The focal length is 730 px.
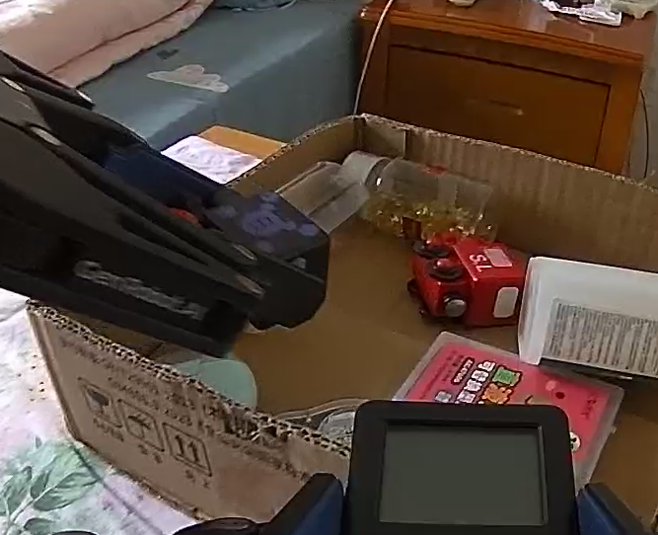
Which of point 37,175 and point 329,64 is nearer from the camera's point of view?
point 37,175

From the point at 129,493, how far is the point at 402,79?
1.043 metres

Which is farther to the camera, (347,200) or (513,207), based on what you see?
(513,207)

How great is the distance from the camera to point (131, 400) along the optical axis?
0.268m

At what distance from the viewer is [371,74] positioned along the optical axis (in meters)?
1.256

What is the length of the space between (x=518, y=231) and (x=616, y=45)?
2.607ft

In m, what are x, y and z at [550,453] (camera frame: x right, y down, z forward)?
(0.037, 0.031, 0.117)

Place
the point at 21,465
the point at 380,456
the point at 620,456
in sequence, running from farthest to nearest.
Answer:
the point at 21,465 → the point at 620,456 → the point at 380,456

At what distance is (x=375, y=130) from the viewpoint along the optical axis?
0.449m

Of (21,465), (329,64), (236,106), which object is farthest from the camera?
(329,64)

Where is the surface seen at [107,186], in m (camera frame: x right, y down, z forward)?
(-0.053, -0.020, 0.169)

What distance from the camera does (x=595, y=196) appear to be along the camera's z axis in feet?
1.271

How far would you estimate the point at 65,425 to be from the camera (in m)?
0.335

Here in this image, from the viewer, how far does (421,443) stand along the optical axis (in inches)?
4.82

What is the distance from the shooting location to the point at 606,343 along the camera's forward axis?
11.35 inches

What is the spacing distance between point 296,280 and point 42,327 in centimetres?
12.3

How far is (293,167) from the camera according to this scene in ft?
1.360

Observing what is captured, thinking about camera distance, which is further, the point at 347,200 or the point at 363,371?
the point at 347,200

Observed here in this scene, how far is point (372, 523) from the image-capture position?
11.3 centimetres

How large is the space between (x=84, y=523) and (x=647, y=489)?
0.233 meters

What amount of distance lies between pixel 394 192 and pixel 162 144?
511mm

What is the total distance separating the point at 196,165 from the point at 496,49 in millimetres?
738

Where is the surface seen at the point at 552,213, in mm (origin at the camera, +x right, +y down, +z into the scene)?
(127, -32, 406)
